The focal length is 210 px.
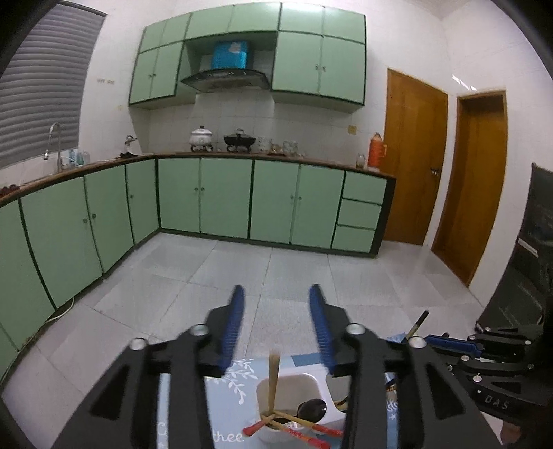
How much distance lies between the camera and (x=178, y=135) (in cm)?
204.0

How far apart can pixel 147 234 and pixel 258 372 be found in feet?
5.970

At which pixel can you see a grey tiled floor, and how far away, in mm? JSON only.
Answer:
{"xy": [242, 276], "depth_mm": 1437}

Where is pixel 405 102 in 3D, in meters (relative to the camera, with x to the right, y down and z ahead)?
(1.413, -1.451, 1.668)

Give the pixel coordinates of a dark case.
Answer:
[532, 249]

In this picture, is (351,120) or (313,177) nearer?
(313,177)

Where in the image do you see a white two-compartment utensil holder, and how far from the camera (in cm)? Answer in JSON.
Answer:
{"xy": [294, 390], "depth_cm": 20.1}

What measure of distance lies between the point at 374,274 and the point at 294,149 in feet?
4.018

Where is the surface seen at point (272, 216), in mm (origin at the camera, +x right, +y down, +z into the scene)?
(-36, -157, 1771)

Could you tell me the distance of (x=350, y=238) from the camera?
1.777 m

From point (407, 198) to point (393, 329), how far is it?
1.670 metres

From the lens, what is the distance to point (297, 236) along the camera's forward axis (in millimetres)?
1821

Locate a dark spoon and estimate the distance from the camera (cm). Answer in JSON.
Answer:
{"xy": [313, 409], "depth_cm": 16.5}

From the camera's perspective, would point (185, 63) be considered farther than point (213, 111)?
No

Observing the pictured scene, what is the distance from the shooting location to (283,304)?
121.8 centimetres

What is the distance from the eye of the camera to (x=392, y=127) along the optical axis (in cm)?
181.2

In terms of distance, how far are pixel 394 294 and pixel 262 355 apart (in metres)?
1.060

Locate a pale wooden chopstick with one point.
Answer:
[274,383]

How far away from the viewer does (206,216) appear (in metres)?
1.830

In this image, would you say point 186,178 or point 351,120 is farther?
point 351,120

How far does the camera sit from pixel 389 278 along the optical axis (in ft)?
5.108

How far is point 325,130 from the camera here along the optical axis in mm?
1920
